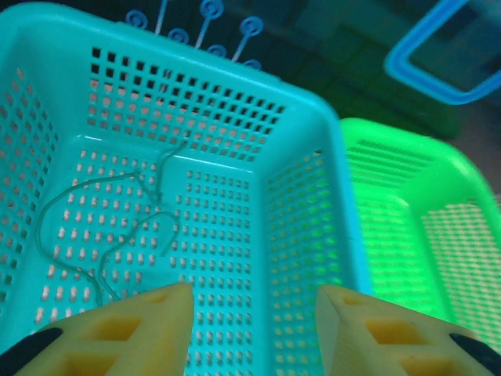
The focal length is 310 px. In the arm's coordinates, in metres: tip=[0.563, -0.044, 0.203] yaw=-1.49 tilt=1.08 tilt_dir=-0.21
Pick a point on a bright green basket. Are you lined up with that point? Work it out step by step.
Bright green basket: at (428, 213)
Where the gripper would land if lowered vertically: (147, 338)
Error right in the picture ~ 0.352 m
Error up in the picture ~ 0.170 m
Picture right, in the arm's axes = (cos(yaw), sin(yaw)) = (cos(-1.49), sin(-1.49)) = (0.081, -0.997)
Picture up, in the arm's axes = (-sin(yaw), cos(yaw)) = (0.997, 0.081)
Move = error right * picture right + error up * picture up = 0.352 * (0.081, -0.997) + 0.170 * (0.997, 0.081) = (0.198, -0.337) m
Goal = tip + move = (0.563, -0.044) + (0.198, -0.337) = (0.761, -0.381) m
Distance to move = sqrt(0.198**2 + (-0.337)**2) = 0.391 m
Lined up (within 0.02 m)? 0.391 >= 0.02, so no
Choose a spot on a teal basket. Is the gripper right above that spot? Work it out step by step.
Teal basket: at (103, 98)
Where the gripper would land if lowered vertically: (147, 338)
Error right in the picture ~ -0.076 m
Error up in the picture ~ 0.176 m
Picture right, in the arm's axes = (cos(yaw), sin(yaw)) = (cos(-1.49), sin(-1.49)) = (0.081, -0.997)
Picture up, in the arm's axes = (-sin(yaw), cos(yaw)) = (0.997, 0.081)
Move = error right * picture right + error up * picture up = -0.076 * (0.081, -0.997) + 0.176 * (0.997, 0.081) = (0.169, 0.090) m
Goal = tip + move = (0.563, -0.044) + (0.169, 0.090) = (0.732, 0.046) m
Distance to move = sqrt(0.169**2 + 0.090**2) = 0.191 m
Lined up (within 0.02 m)? 0.191 >= 0.02, so no
